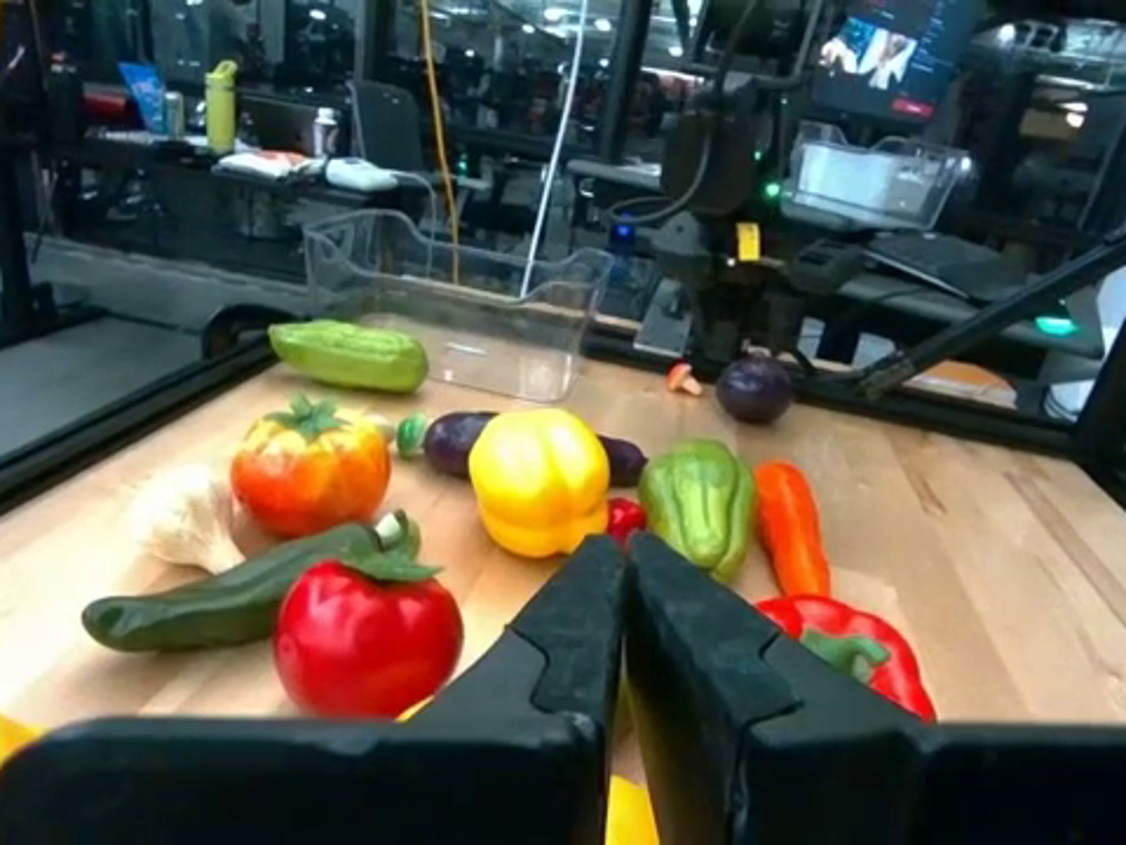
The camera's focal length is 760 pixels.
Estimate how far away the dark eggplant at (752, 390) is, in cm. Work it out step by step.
Real span ~ 6.5 cm
Endpoints: (716, 390), (791, 390)
Span in the image = 791 - 716 = 75 px
Distance from the camera = focal length * real span / span in the image = 760 * 6.5 / 75 = 65.9 cm
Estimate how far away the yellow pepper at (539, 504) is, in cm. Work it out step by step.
Real span ~ 8.4 cm
Endpoints: (539, 409), (539, 557)
Span in the image = 557 - 409 = 148 px
Distance from the camera = focal length * real span / span in the image = 760 * 8.4 / 148 = 43.1 cm
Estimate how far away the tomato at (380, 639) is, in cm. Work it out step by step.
Real span ~ 7.0 cm
Endpoints: (275, 639), (460, 639)
Span in the image = 460 - 275 = 185 px
Distance from the camera = focal length * real span / span in the image = 760 * 7.0 / 185 = 28.8 cm
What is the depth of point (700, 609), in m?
0.08
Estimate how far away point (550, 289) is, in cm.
62.2
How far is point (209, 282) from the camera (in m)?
3.49
